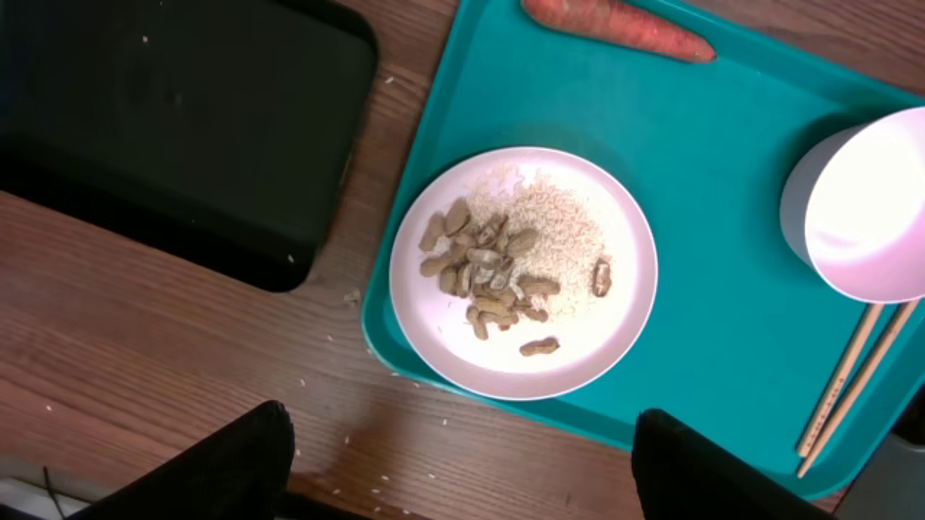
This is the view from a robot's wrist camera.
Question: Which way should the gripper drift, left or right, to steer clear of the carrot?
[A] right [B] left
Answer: B

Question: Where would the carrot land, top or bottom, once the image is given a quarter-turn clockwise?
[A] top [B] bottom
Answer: B

